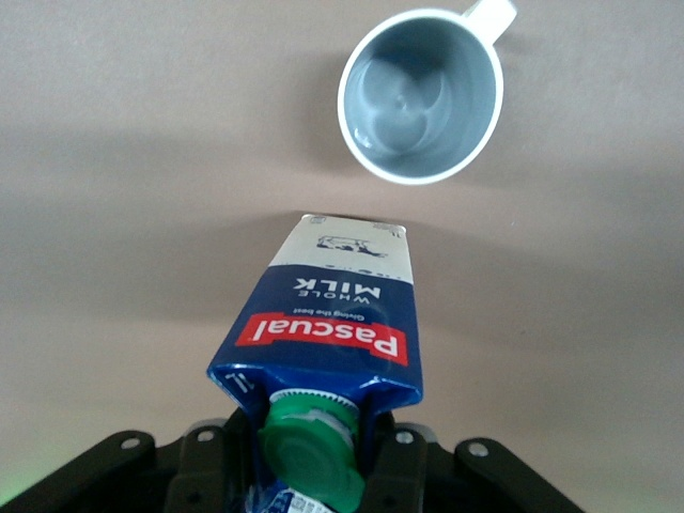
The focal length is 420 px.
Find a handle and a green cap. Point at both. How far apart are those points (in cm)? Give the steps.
Handle: pixel (490, 16), depth ~ 20.6 cm
Green cap: pixel (310, 432), depth ~ 11.0 cm
Difference across the image ~ 18.8 cm
Depth difference = 20.6 - 11.0 = 9.6 cm
Total distance = sqrt(difference across the image**2 + depth difference**2) = sqrt(18.8**2 + 9.6**2) = 21.1 cm
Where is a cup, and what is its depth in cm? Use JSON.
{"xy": [421, 91], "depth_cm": 29.3}
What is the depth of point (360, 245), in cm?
21.0
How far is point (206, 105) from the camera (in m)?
0.299
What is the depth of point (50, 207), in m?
0.329
